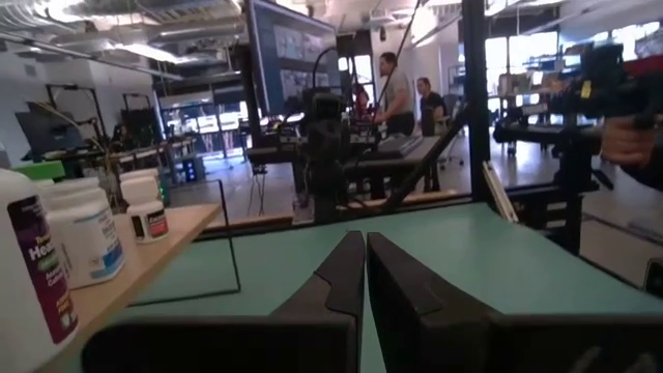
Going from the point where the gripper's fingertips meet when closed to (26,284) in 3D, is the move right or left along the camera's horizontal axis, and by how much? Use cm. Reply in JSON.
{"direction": "left", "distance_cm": 16.6}

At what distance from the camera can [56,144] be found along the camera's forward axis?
11.805ft

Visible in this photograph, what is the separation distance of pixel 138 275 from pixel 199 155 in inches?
187.06

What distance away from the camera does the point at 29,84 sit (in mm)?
3953

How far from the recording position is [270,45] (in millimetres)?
1174

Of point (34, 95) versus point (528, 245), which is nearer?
point (528, 245)

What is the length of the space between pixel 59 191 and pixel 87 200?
19 mm

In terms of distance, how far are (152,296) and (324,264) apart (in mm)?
581

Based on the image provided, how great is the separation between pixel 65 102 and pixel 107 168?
1.051 m

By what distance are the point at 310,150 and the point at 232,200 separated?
3354mm

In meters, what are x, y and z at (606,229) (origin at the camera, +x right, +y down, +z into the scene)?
(1.885, 0.277, 2.299)

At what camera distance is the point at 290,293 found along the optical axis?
509 millimetres

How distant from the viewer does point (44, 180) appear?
1.172ft

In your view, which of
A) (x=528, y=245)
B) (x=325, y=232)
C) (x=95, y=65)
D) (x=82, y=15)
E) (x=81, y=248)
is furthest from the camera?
(x=95, y=65)

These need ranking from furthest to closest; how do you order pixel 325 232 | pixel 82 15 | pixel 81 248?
pixel 82 15
pixel 325 232
pixel 81 248

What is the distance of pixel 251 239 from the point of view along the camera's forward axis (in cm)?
75.2

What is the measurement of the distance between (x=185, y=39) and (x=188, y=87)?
0.660 m

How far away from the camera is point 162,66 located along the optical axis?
487.1 centimetres

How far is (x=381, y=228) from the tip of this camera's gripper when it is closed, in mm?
611

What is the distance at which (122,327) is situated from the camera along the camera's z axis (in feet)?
0.114

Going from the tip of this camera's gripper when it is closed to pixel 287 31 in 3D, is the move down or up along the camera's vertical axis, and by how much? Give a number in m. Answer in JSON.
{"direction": "up", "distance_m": 0.616}

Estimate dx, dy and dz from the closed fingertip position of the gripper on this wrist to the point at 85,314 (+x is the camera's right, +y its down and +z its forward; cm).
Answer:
(-18.3, 6.8, 12.1)

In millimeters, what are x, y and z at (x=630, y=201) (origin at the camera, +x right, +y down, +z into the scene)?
(2420, 98, 2714)

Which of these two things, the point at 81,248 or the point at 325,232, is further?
the point at 325,232

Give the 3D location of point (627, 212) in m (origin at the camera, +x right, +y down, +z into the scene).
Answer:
(2.225, 0.177, 2.521)

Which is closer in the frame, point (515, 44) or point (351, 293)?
point (351, 293)

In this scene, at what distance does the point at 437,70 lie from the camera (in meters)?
4.471
